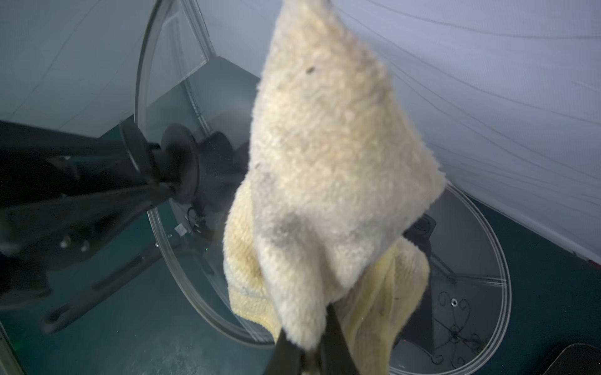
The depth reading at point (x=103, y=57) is 53.6 cm.
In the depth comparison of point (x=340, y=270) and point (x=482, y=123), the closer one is point (x=340, y=270).
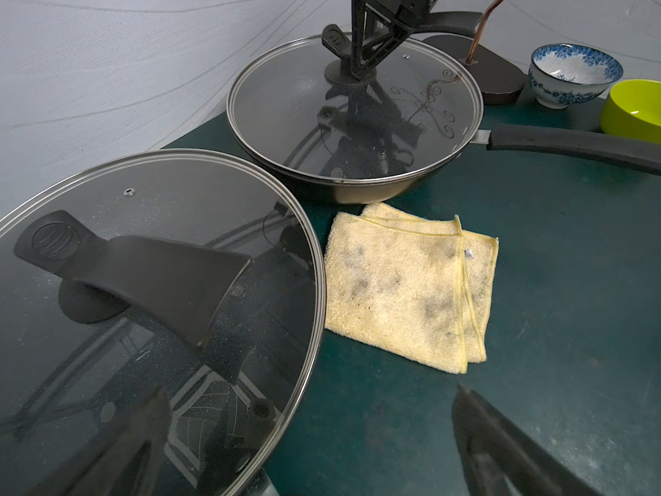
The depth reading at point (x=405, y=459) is 23.0 cm.
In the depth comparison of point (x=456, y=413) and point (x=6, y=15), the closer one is point (x=456, y=413).
